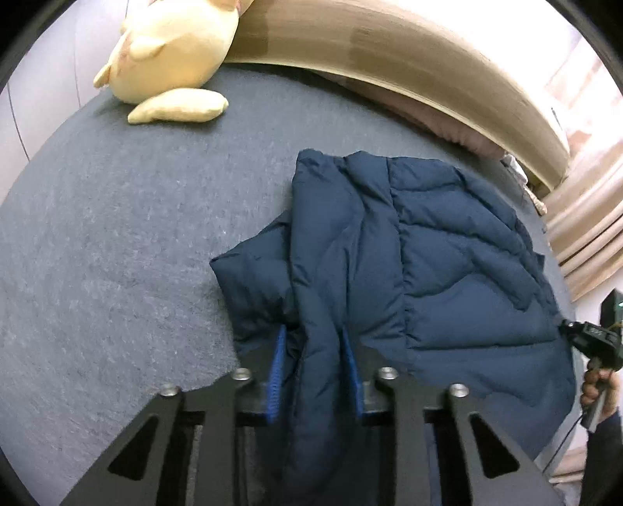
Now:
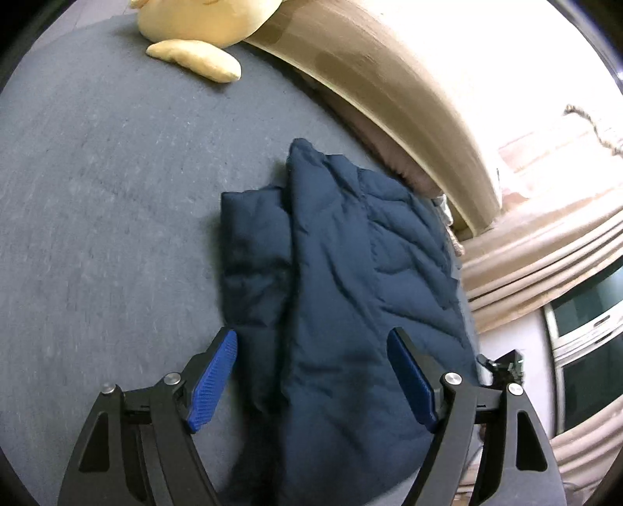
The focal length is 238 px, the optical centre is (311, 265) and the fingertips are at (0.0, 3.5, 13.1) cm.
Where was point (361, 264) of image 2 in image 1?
[386, 295]
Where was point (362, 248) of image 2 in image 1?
[388, 272]
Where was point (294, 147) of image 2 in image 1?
[299, 164]
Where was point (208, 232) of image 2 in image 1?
[212, 296]
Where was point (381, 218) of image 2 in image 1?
[421, 219]
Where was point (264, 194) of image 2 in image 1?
[259, 240]
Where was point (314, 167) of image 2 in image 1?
[321, 182]
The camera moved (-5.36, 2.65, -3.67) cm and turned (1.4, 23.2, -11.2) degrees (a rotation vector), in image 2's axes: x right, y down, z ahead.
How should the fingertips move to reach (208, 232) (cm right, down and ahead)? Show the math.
Match in image 1: (212, 296)
Lens distortion: small
With the camera's turn undone = (212, 296) rotated by (-1.4, -23.2, 11.2) degrees = (59, 275)
Shift in x = 59 − 208 = -149 px
Pixels from centre = 59 − 311 = -252 px
Depth = (focal length × move right − pixels from centre × move ahead) ÷ shift = (238 × (-5.36) − (-252) × (-3.67)) ÷ (-149) = (-1275.68 − 924.84) ÷ (-149) = -2200.52 ÷ (-149) = 14.8 cm
Right of the camera ≈ -6.9 cm
Down from the camera ≈ -2.2 cm
From the fingertips = (right, down, depth) − fingertips = (-6.9, -2.2, 14.8) − (0.0, 3.5, 13.1) = (-6.9, -5.7, 1.7) cm
If I closed now, would that point be between the fingertips? no
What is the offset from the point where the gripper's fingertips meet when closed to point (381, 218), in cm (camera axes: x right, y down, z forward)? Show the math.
Match in image 1: (421, 219)
Lens distortion: small
With the camera's turn undone = (421, 219) rotated by (-1.4, -23.2, 11.2) degrees = (323, 240)
Shift in x = 323 − 381 = -58 px
Pixels from centre = 323 − 311 = 12 px
Depth = (focal length × move right − pixels from centre × move ahead) ÷ shift = (238 × (-5.36) − 12 × (-3.67)) ÷ (-58) = (-1275.68 − (-44.04)) ÷ (-58) = -1231.64 ÷ (-58) = 21.2 cm
Right of the camera ≈ 6.5 cm
Down from the camera ≈ -4.3 cm
From the fingertips = (right, down, depth) − fingertips = (6.5, -4.3, 21.2) − (0.0, 3.5, 13.1) = (6.5, -7.8, 8.1) cm
If I closed now, would that point be between the fingertips? no
